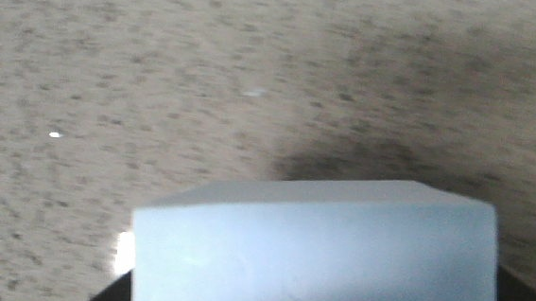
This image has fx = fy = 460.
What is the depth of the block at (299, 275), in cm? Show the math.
True size ≈ 5.7 cm
Opposite edges: (133, 275), (494, 275)
Size in the image = 494 - 133 = 361 px
Depth = focal length * true size / size in the image = 460 * 5.7 / 361 = 7.3 cm
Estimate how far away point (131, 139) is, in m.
0.171
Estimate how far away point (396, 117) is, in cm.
16.4
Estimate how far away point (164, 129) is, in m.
0.170
